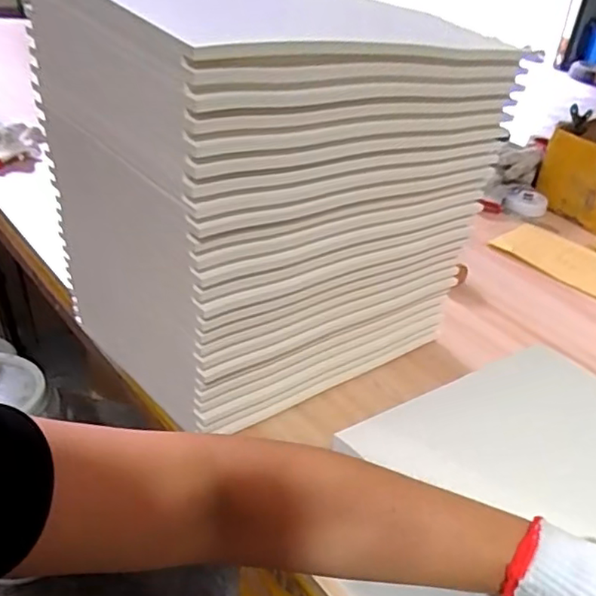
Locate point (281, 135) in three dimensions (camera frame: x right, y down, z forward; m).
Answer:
(-0.008, -0.116, 0.481)

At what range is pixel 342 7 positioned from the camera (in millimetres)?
776

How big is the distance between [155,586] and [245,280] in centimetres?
107.8

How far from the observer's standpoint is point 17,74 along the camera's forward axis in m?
1.540

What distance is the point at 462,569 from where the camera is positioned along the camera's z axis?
0.297 m

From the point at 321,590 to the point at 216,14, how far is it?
2.037 ft

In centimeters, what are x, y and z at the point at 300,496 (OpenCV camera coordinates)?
(0.2, 11.3, 32.3)

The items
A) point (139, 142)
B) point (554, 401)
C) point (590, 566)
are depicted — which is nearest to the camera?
point (590, 566)

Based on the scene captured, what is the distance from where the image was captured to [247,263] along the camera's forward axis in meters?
0.518

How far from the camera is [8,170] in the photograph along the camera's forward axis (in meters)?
1.162

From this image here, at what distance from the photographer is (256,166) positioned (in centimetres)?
48.1

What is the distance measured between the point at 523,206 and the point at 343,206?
82.5cm

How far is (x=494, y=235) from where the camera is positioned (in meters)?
1.148

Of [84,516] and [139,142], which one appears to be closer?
[84,516]

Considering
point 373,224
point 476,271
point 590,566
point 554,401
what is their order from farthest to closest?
point 476,271 → point 373,224 → point 554,401 → point 590,566

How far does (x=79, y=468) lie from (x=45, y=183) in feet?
3.170

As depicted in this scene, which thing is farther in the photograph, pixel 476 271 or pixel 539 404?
pixel 476 271

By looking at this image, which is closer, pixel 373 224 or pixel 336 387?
pixel 373 224

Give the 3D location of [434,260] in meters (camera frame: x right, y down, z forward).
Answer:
(0.165, -0.041, 0.707)

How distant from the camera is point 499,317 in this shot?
35.67 inches

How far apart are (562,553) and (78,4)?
1.719 ft

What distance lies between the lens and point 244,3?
28.61 inches

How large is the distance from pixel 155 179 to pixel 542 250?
829mm
